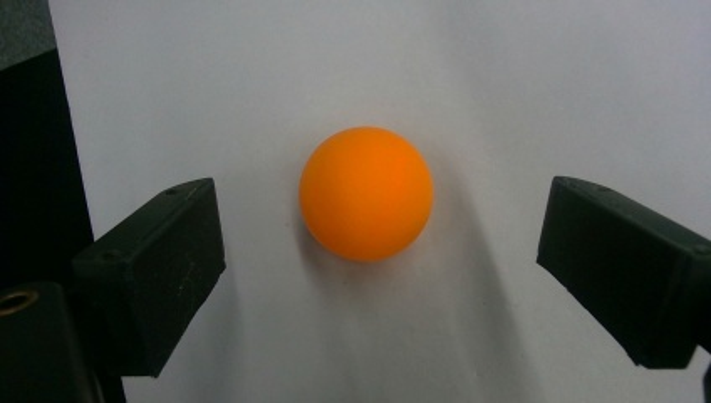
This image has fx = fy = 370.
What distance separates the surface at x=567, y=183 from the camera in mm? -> 85 mm
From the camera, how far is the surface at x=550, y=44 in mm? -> 143 mm
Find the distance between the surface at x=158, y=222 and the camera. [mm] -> 71 mm
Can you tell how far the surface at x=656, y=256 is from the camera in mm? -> 65 mm
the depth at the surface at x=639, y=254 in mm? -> 68 mm
